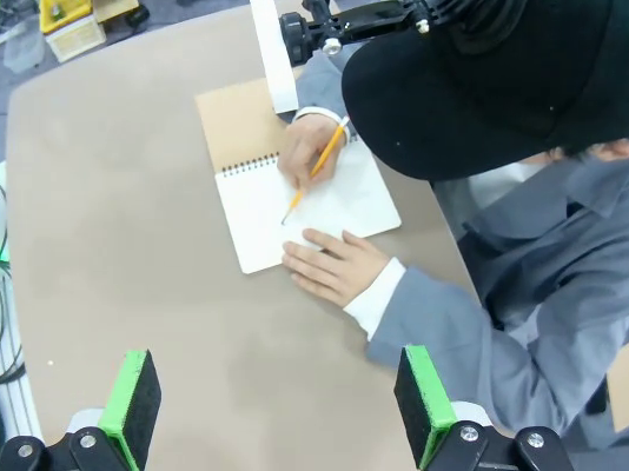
Q: Identify whichever of the spiral notebook located at [256, 221] and the spot at [111, 28] lies farther from the camera.
A: The spot at [111, 28].
Q: What is the depth value of the spot at [134, 383] in millimeters?
A: 106 millimeters.
Q: Is the spot at [378, 201] more distant from the camera than 950 millimeters? (yes/no)
A: No.
Q: What's the distance from my viewpoint to the spot at [330, 330] in millimeters?
A: 494 millimeters.
Q: Looking at this photo, what's the depth of the spot at [204, 258] in millimeters?
A: 515 millimeters.
Q: Range to the spot at [57, 159] in millimeters?
A: 552 millimeters.
Q: What is the distance between the camera and the spot at [125, 274] in millimeters?
A: 504 millimeters.
Q: Not the pixel distance, the real one: how far is the spiral notebook located at [256, 221] from the spot at [134, 383] in millimeters?
A: 429 millimeters.
